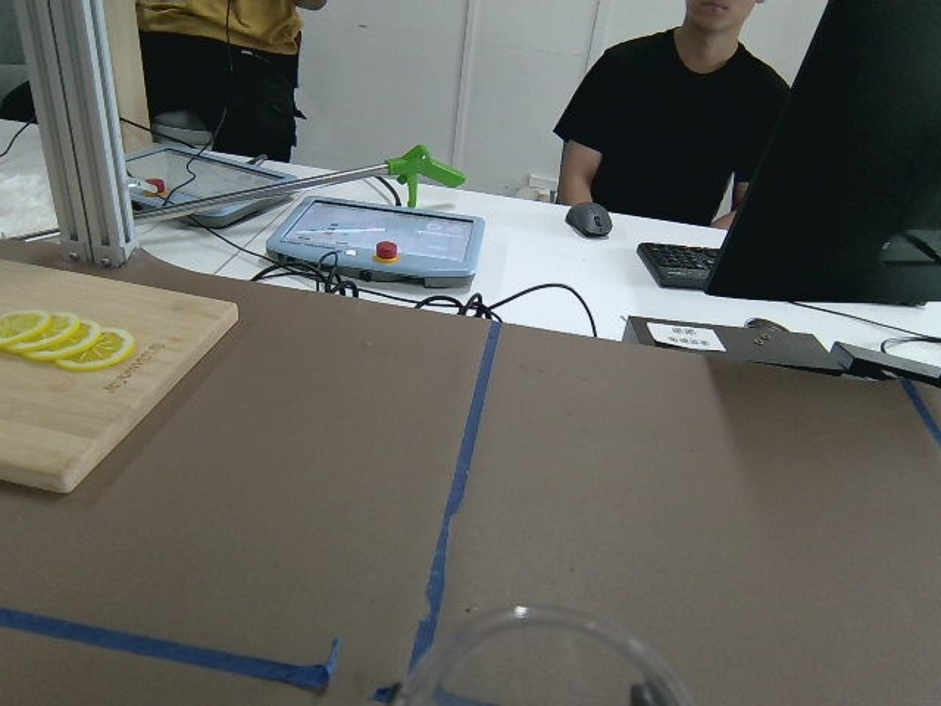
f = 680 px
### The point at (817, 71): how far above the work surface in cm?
26

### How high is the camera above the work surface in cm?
33

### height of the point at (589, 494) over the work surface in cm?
0

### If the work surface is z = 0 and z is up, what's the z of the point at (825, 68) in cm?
26

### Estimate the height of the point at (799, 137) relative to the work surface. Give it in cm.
20

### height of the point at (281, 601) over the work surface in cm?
0

